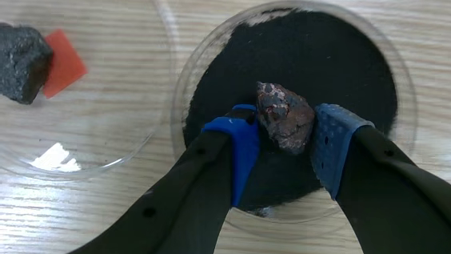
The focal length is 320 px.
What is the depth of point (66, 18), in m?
0.12
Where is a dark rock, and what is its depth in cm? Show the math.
Position in the image: (25, 54)
Edges: (26, 26), (26, 103)
Size in pixels = 103 − 26 = 77 px
True size ≈ 2.7 cm
Distance from the camera = focal length × true size ÷ size in pixels = 320 × 2.7 ÷ 77 = 11.2 cm
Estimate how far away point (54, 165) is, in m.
0.13
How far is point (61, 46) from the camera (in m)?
0.12
